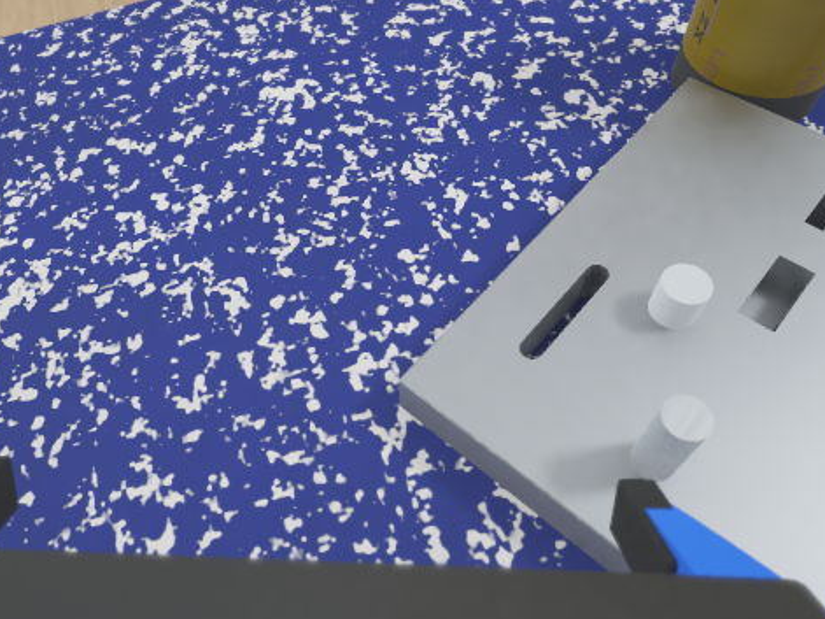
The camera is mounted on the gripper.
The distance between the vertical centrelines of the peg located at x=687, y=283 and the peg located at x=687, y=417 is 1.9 inches.
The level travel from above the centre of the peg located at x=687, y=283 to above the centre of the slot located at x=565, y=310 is 1.2 inches.
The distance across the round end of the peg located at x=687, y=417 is 0.4 inches.
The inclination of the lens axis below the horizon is 57 deg.
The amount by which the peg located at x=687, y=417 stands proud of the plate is 1.1 inches.
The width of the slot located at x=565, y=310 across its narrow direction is 0.3 inches.
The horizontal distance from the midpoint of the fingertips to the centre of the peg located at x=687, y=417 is 3.2 inches.
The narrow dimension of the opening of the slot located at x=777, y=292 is 0.4 inches.
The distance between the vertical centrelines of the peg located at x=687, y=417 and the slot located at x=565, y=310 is 1.9 inches.
